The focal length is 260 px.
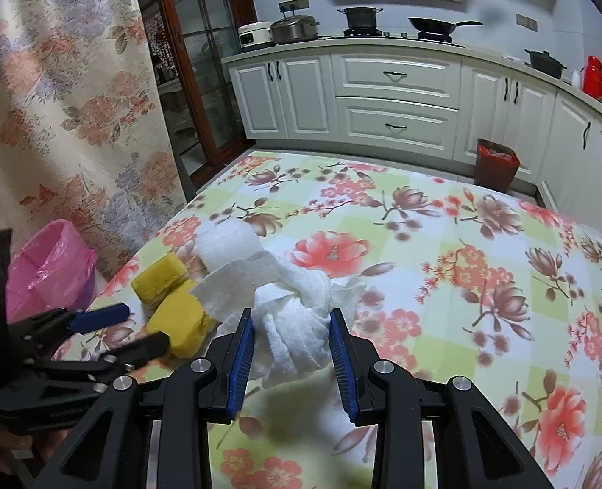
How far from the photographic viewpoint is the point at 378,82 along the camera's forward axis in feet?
3.955

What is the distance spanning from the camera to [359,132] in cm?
148.4

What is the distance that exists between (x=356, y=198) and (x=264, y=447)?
0.283 metres

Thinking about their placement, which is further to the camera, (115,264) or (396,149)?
(396,149)

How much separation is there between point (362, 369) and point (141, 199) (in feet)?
2.051

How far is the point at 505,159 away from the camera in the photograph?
0.955 m

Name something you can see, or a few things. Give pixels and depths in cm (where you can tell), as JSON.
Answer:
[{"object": "pink bag", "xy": [52, 266]}, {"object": "crumpled white paper towel", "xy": [290, 312], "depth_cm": 10.2}]

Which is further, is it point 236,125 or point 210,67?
point 236,125

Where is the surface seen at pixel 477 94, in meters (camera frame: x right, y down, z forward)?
(0.931, -0.791, 0.963)

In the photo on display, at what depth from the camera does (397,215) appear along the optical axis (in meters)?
0.285

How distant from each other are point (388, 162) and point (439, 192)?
1.367 m

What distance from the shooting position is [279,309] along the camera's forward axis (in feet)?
0.333

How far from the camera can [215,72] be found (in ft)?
5.449

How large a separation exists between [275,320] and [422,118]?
4.980ft

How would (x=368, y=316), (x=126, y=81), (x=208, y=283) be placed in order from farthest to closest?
(x=126, y=81) > (x=368, y=316) > (x=208, y=283)

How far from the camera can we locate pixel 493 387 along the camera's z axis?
13.5 cm

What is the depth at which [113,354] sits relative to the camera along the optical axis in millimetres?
116

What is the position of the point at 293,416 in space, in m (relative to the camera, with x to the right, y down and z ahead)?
(-0.004, 0.119, 0.154)
